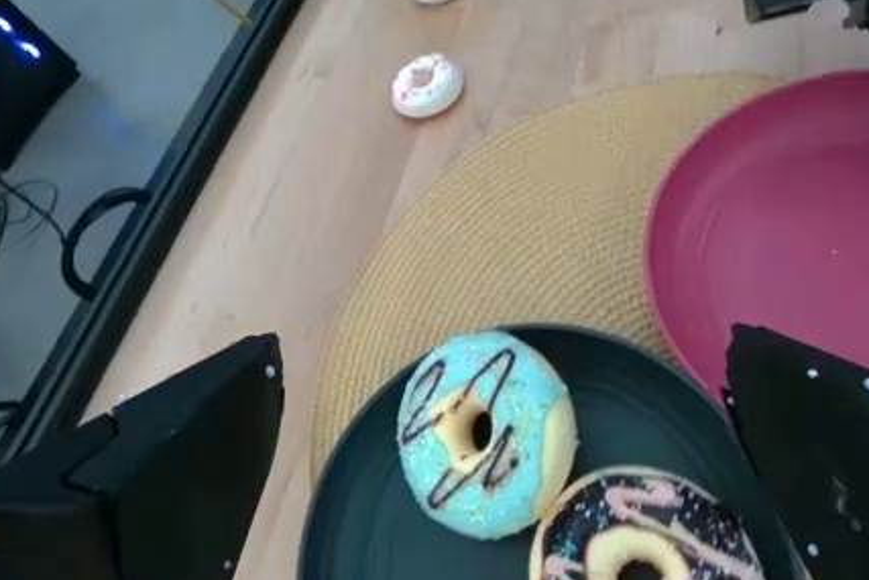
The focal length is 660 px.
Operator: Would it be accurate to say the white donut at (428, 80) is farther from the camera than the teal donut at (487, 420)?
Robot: Yes.
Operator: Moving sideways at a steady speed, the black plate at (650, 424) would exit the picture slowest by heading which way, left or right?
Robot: Left.
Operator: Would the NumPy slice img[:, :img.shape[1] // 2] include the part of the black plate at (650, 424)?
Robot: No.
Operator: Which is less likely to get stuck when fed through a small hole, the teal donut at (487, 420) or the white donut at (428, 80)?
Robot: The white donut.
